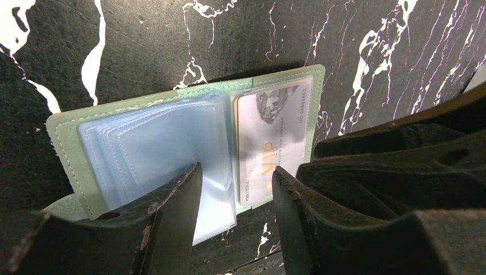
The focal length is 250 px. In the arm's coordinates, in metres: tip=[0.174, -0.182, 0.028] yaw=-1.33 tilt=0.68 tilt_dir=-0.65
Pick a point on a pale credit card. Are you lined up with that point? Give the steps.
Pale credit card: pixel (274, 108)
Spot straight below the gripper: (224, 160)
Error right in the picture: about 0.035 m
Error up in the picture: about 0.029 m
Picture right, in the arm's axes = (cos(yaw), sin(yaw)) = (cos(-1.33), sin(-1.33)) = (0.238, -0.971)
Picture up, in the arm's axes = (-sin(yaw), cos(yaw)) = (0.971, 0.238)
Move = error right * picture right + error up * picture up = 0.035 * (0.238, -0.971) + 0.029 * (0.971, 0.238) = (0.036, -0.027) m
Goal = tip + move = (0.174, -0.182) + (0.036, -0.027) = (0.210, -0.209) m
Length of the move = sqrt(0.036^2 + (-0.027)^2) = 0.045 m
Lined up (within 0.02 m)? 0.045 >= 0.02, so no
